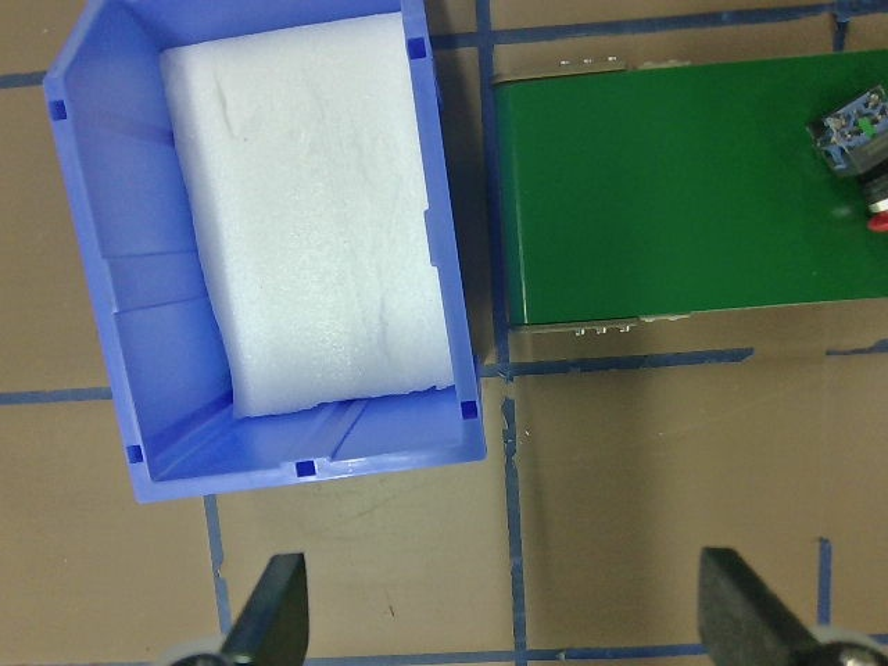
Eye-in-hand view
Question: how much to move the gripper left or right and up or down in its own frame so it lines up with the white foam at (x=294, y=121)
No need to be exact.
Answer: Left by 12 centimeters, then up by 17 centimeters.

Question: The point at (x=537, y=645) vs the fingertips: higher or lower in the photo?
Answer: Lower.

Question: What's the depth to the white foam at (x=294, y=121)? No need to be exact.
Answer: 43 centimeters.

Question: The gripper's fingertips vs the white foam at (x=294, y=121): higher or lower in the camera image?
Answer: Lower.

